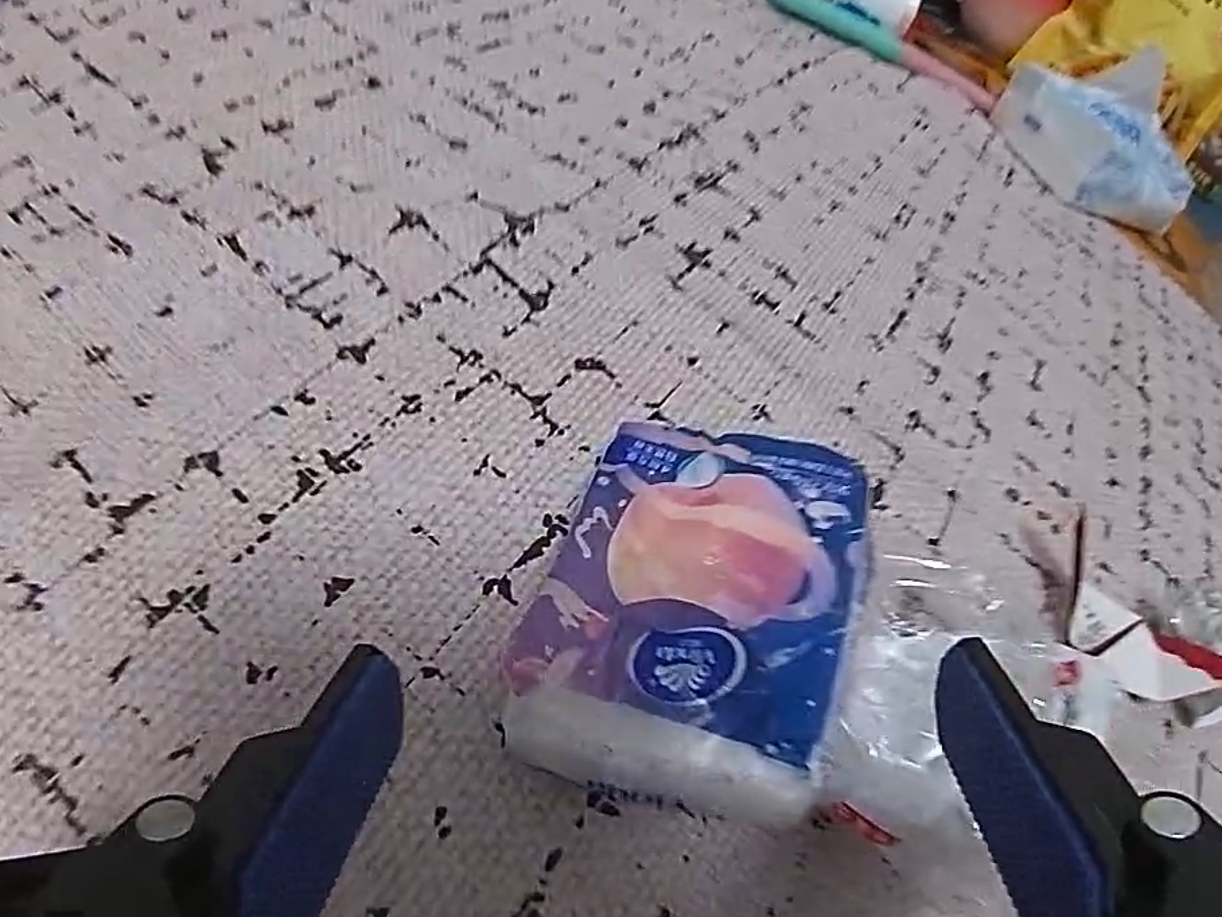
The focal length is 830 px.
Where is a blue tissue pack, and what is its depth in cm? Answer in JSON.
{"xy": [693, 612], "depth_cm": 14.0}
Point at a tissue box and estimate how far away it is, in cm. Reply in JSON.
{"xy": [1104, 140], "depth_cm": 40.8}
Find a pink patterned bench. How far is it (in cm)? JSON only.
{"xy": [128, 248], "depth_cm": 16.9}
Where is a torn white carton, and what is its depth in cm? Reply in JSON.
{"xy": [1137, 652], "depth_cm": 21.3}
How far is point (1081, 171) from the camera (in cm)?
42.3
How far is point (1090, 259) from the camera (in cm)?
40.7
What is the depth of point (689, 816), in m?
0.144
